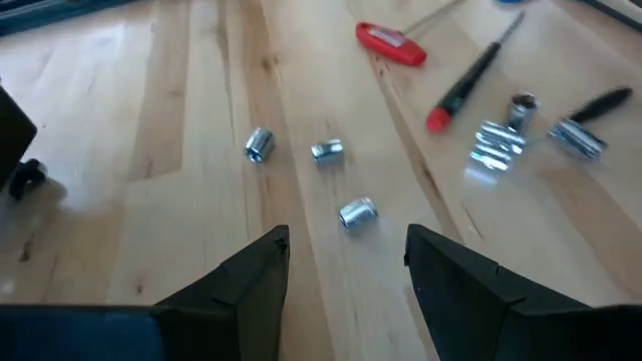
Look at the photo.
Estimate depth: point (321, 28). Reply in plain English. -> Looking through the camera, point (321, 28) is about 13 inches away.
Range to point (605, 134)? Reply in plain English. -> Relative to the camera, point (605, 134) sits at a depth of 8 inches.
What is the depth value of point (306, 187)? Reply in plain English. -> In this image, the depth of point (306, 187) is roughly 9 inches.
